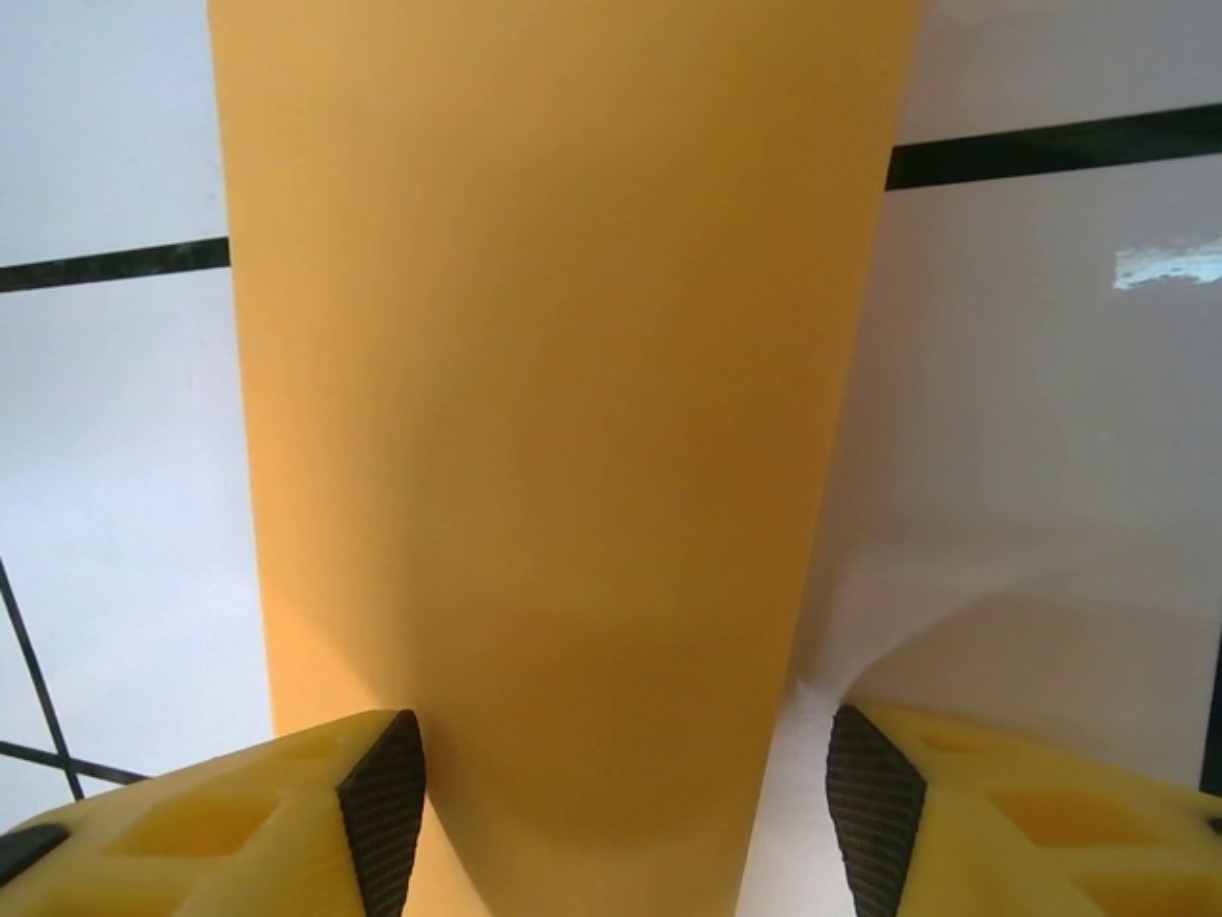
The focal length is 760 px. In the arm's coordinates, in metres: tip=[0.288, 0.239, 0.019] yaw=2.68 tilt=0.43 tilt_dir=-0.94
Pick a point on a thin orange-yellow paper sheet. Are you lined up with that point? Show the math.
Thin orange-yellow paper sheet: at (554, 237)
Going straight down, the gripper lands at: (644, 716)
Offset right in the image ≈ -0.010 m
Offset up in the image ≈ 0.060 m
Image right, in the arm's axes = (cos(yaw), sin(yaw)) = (cos(2.68), sin(2.68)) = (-0.895, 0.445)
Image up, in the arm's axes = (-sin(yaw), cos(yaw)) = (-0.445, -0.895)
Move = offset right × image right + offset up × image up = -0.010 × (-0.895, 0.445) + 0.060 × (-0.445, -0.895) = (-0.018, -0.058) m
New position = tip + move = (0.288, 0.239) + (-0.018, -0.058) = (0.270, 0.181) m
Distance to move = √((-0.018)² + (-0.058)²) = 0.061 m
Lined up (within 0.02 m)? 0.061 ≥ 0.02, so no
